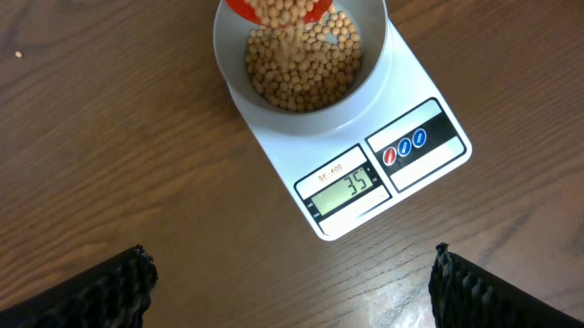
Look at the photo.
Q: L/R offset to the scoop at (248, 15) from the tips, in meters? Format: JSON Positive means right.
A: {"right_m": -0.027}
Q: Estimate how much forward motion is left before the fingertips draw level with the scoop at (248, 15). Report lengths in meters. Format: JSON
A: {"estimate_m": 0.132}
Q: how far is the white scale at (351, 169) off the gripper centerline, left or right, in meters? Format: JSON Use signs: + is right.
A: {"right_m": 0.050}
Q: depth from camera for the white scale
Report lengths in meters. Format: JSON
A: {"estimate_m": 0.255}
